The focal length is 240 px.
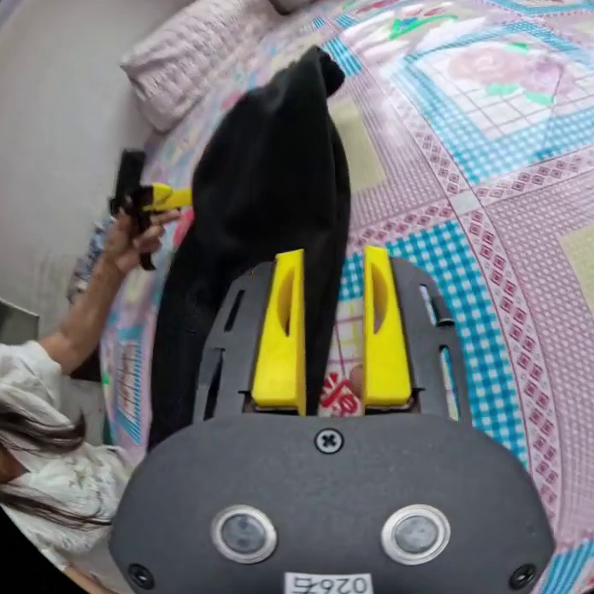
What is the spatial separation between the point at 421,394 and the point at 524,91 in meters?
0.298

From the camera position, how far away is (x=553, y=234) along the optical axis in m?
0.093

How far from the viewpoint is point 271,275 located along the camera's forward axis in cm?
10.0

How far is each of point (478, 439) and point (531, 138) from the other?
0.228m

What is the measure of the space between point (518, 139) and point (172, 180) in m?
0.665

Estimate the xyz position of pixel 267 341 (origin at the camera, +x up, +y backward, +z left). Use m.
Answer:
(-0.014, -0.079, 0.010)

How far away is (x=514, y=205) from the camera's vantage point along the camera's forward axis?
113mm

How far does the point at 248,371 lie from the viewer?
0.236 feet

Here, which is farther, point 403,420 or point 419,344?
point 419,344

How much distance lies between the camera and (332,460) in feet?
0.151

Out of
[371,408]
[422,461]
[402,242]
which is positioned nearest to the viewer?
[422,461]

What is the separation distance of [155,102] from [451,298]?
162.9cm

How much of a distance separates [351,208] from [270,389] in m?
0.172

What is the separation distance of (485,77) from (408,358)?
0.312 m

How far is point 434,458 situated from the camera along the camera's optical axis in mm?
41

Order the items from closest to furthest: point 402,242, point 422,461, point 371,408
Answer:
1. point 422,461
2. point 371,408
3. point 402,242

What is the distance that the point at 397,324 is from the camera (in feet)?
0.250

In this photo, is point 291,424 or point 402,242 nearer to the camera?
point 291,424

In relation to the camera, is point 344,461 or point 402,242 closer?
point 344,461

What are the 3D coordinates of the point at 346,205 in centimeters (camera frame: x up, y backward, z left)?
(7.7, -19.1, -4.1)

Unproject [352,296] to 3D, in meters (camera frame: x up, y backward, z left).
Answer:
(0.000, -0.171, -0.040)

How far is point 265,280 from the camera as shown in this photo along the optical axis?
0.324 ft

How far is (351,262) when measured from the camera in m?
0.181
